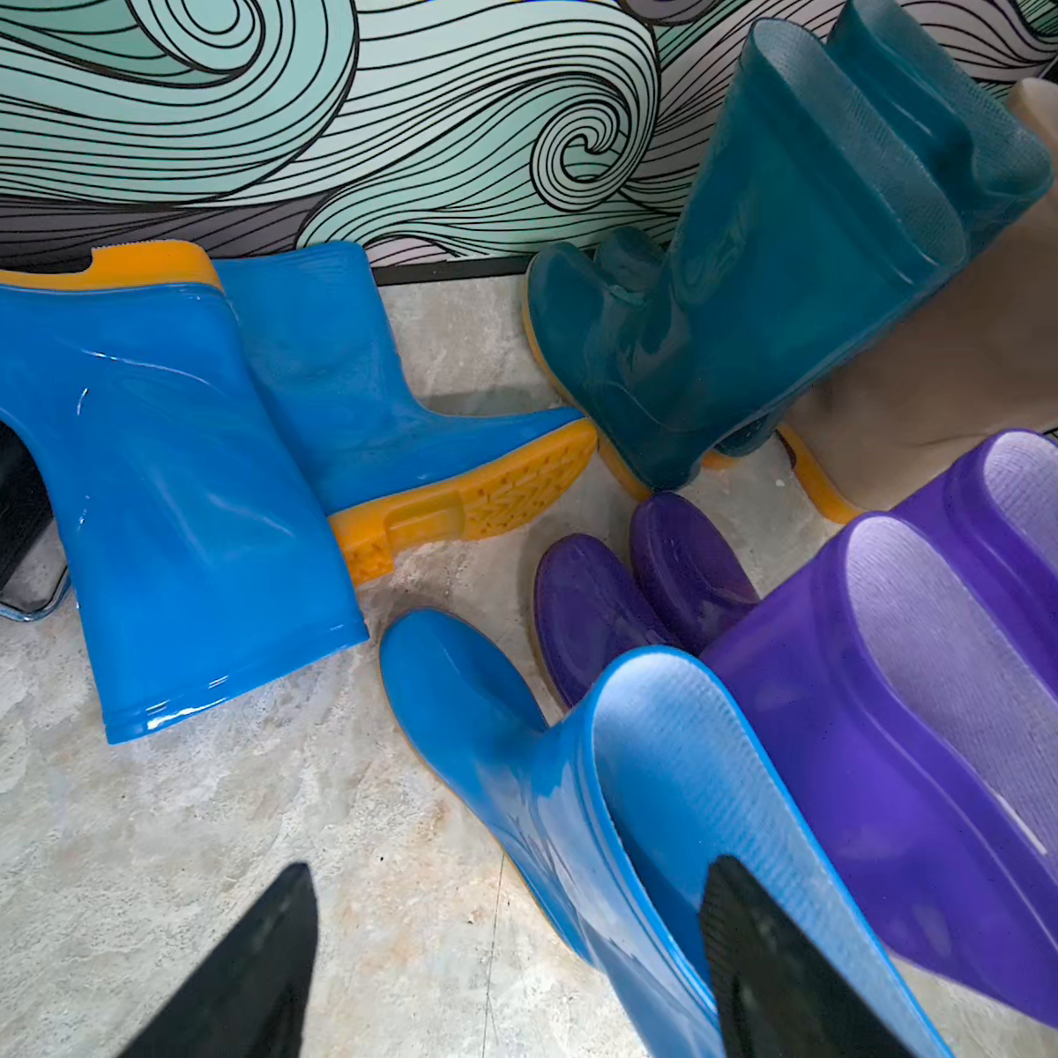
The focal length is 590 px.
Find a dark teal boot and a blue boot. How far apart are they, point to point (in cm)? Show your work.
Dark teal boot: pixel (819, 233), depth ≈ 29.7 cm
Blue boot: pixel (96, 358), depth ≈ 36.1 cm
Gap across the image ≈ 40.9 cm
Depth gap = 36.1 - 29.7 = 6.4 cm
Total distance = sqrt(gap across the image^2 + depth gap^2) = sqrt(40.9^2 + 6.4^2) = 41.4 cm
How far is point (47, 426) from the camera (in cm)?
34.7
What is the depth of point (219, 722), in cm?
39.6
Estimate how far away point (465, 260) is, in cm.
59.3
